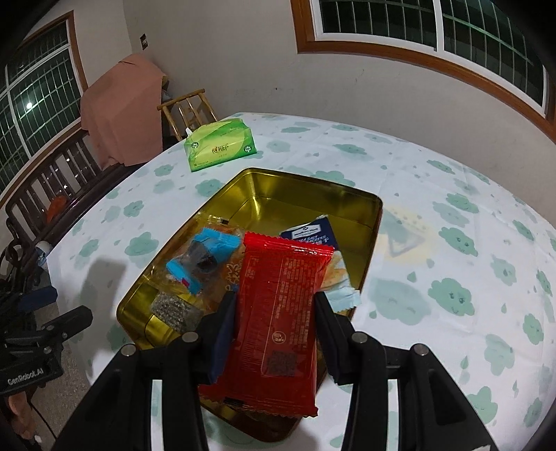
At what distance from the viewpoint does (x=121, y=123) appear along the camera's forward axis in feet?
4.37

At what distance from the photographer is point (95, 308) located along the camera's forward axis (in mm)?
204

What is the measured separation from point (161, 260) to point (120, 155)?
2.03 m

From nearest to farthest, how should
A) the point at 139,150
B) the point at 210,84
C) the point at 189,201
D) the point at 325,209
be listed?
the point at 325,209 < the point at 189,201 < the point at 210,84 < the point at 139,150

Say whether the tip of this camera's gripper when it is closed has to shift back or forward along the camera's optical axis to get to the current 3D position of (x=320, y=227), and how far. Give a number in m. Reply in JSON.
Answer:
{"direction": "forward", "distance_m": 0.076}

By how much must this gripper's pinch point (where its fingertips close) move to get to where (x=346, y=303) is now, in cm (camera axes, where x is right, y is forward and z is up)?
(4.7, 0.2, -0.5)

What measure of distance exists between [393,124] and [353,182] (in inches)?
35.39

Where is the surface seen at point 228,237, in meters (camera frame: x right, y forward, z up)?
(-0.036, 0.169, 0.002)

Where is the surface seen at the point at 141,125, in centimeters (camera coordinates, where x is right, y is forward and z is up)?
(-121.6, 148.3, 105.9)

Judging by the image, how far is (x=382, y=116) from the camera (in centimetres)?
86.1

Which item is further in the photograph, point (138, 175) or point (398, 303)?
point (138, 175)

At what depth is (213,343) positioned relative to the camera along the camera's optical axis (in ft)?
0.23

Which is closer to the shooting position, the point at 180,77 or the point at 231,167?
the point at 231,167

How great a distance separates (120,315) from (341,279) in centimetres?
18.9

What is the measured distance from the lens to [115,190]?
412 mm

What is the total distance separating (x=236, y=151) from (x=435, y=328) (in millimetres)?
408

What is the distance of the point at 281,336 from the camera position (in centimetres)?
10.0

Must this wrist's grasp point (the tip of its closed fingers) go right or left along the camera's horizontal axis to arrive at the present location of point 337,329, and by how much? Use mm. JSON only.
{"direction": "right", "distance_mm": 26}

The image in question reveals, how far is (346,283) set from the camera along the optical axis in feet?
0.45

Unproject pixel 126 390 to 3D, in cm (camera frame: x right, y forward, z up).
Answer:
(-4.7, 4.3, -4.8)

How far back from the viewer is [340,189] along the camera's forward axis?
22.1cm

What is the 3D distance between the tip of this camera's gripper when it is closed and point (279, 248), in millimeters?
31

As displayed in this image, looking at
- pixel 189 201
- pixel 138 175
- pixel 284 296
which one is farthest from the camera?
pixel 138 175

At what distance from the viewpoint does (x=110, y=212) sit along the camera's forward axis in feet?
1.15

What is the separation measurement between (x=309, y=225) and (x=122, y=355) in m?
0.19

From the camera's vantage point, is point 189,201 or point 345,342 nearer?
point 345,342

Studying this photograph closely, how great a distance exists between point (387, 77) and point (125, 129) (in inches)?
79.45
